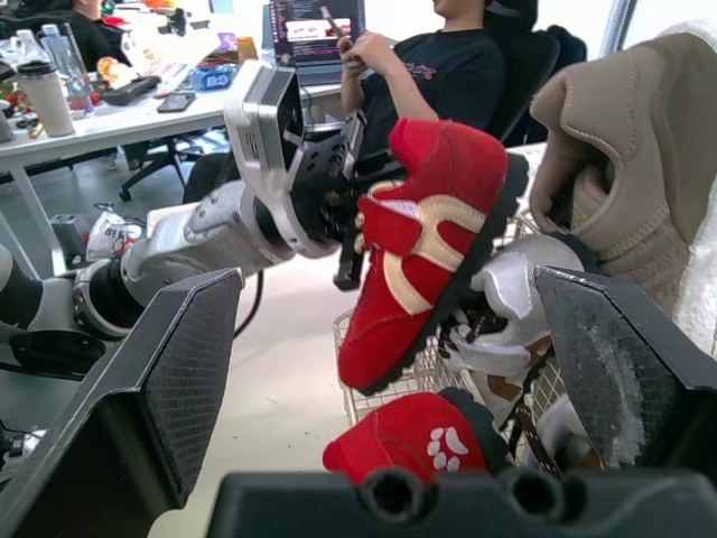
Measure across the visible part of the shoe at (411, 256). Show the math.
Real size ≈ 14.9 cm
Edges: (348, 386), (473, 130)
Size in the image = √((473 - 348)² + (386 - 130)²) = 285 px
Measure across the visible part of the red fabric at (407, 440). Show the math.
Real size ≈ 6.3 cm
Edges: (322, 458), (471, 428)
Size in the image = √((471 - 322)² + (458 - 428)²) = 152 px
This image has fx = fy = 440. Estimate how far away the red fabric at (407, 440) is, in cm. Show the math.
Depth = focal length · real size / size in the image = 440 · 6.3 / 152 = 18.2 cm
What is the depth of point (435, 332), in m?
0.22
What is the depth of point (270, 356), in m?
0.45
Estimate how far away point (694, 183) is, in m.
0.20
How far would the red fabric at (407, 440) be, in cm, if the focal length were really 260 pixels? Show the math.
Depth = focal length · real size / size in the image = 260 · 6.3 / 152 = 10.8 cm
